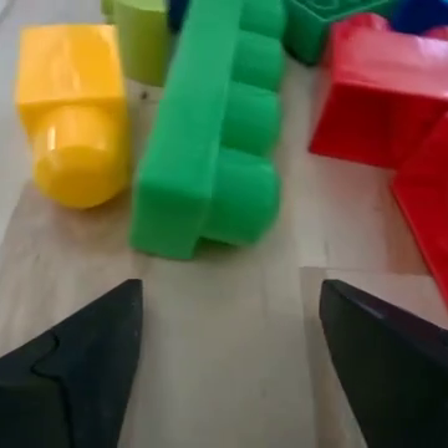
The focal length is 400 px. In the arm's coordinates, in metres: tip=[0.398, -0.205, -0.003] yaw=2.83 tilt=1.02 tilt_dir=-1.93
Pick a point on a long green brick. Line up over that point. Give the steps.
Long green brick: pixel (205, 138)
Going straight down, the gripper lands at: (237, 304)
Gap right in the image ≈ -0.012 m
Gap up in the image ≈ 0.028 m
Image right, in the arm's axes = (cos(yaw), sin(yaw)) = (cos(2.83), sin(2.83)) = (-0.952, 0.307)
Image up, in the arm's axes = (-sin(yaw), cos(yaw)) = (-0.307, -0.952)
Move = gap right · image right + gap up · image up = -0.012 · (-0.952, 0.307) + 0.028 · (-0.307, -0.952) = (0.003, -0.030) m
Goal = tip + move = (0.398, -0.205) + (0.003, -0.030) = (0.401, -0.235) m
Distance to move = √(0.003² + (-0.030)²) = 0.030 m
Lined up before moving (within 0.02 m)? 0.030 ≥ 0.02, so no
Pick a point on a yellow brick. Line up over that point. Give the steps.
Yellow brick: pixel (69, 113)
Going straight down, the gripper lands at: (237, 304)
Gap right in the image ≈ -0.049 m
Gap up in the image ≈ 0.040 m
Image right, in the arm's axes = (cos(yaw), sin(yaw)) = (cos(2.83), sin(2.83)) = (-0.952, 0.307)
Image up, in the arm's axes = (-sin(yaw), cos(yaw)) = (-0.307, -0.952)
Move = gap right · image right + gap up · image up = -0.049 · (-0.952, 0.307) + 0.040 · (-0.307, -0.952) = (0.034, -0.053) m
Goal = tip + move = (0.398, -0.205) + (0.034, -0.053) = (0.432, -0.258) m
Distance to move = √(0.034² + (-0.053)²) = 0.063 m
Lined up before moving (within 0.02 m)? 0.063 ≥ 0.02, so no
